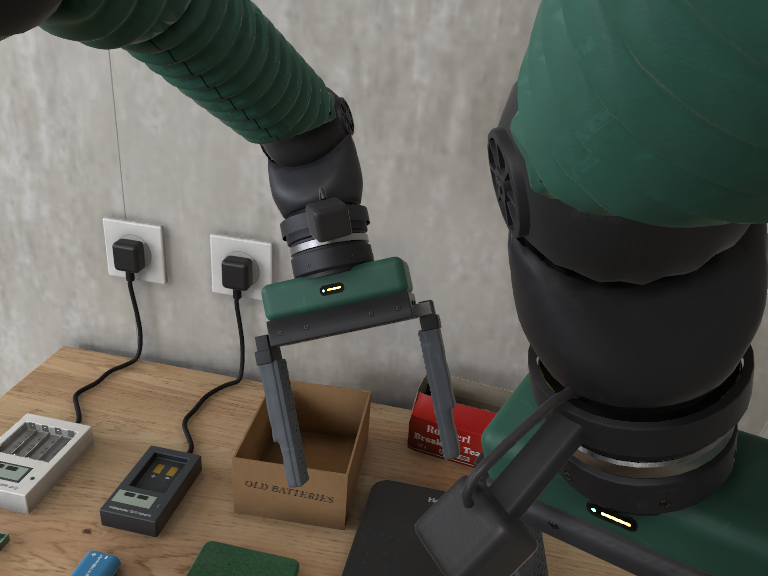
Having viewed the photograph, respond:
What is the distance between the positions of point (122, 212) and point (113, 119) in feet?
0.400

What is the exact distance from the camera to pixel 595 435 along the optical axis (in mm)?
218

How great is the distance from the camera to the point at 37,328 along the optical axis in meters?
1.052

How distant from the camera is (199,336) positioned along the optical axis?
99.6cm

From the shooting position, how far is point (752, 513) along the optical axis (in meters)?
0.229

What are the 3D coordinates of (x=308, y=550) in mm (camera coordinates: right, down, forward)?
(-76, 265, 723)

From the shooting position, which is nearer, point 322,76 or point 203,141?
point 322,76

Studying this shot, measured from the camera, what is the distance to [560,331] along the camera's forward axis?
202 mm

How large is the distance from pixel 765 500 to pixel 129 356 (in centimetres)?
94.5

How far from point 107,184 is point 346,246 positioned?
1.703 ft

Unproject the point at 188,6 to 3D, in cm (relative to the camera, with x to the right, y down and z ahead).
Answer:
(-9.9, -14.3, 36.3)

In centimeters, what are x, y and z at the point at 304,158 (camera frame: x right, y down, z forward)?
(-6.1, -9.9, 54.8)

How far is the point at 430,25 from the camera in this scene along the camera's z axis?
756 mm

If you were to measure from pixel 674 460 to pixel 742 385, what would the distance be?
0.031 m

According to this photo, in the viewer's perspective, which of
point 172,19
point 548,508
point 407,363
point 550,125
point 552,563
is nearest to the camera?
point 550,125

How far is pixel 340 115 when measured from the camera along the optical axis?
1.790 ft

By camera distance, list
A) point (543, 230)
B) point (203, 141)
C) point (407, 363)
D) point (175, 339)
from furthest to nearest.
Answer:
point (175, 339), point (407, 363), point (203, 141), point (543, 230)

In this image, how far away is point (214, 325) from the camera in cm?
98.2

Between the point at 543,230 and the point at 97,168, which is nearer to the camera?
the point at 543,230

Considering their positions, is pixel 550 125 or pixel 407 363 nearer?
pixel 550 125

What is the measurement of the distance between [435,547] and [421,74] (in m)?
0.652

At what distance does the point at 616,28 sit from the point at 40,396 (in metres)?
0.959

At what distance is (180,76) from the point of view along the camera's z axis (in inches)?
16.00
